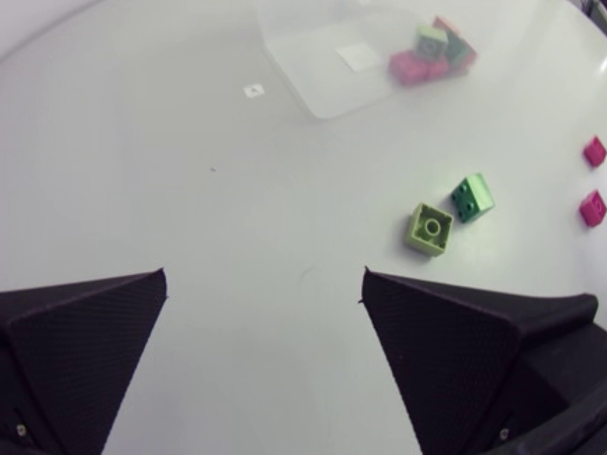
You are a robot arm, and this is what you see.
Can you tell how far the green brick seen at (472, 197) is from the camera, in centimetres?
23.9cm.

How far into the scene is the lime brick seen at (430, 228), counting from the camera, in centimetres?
24.8cm.

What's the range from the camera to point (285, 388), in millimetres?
217mm.

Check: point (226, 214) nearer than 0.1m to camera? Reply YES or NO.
NO.

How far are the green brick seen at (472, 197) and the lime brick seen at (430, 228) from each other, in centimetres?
4.5cm.

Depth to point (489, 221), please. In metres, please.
0.263m.

